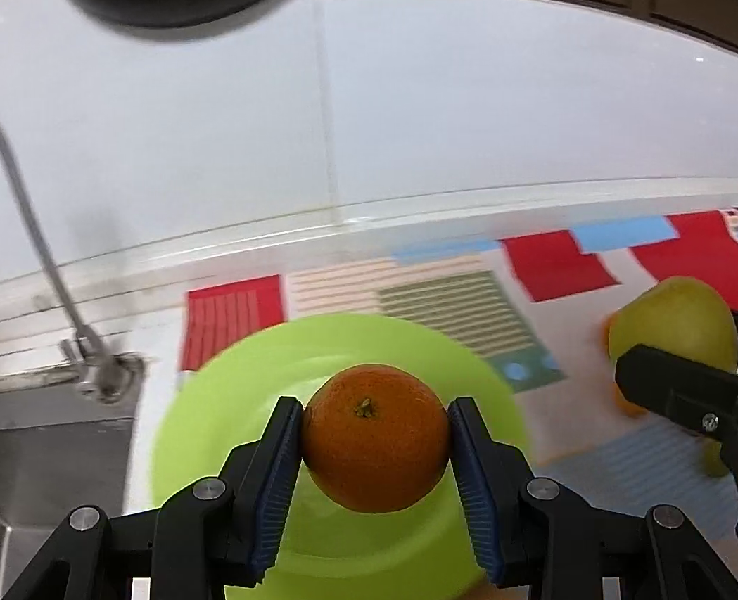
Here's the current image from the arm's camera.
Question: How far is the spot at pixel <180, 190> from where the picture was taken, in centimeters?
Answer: 32.8 cm

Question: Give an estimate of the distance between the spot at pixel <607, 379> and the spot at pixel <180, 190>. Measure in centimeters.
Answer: 36.4 cm

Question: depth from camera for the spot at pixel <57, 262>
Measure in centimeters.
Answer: 33.1 cm

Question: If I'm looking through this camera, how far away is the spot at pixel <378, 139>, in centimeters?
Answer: 34.2 cm

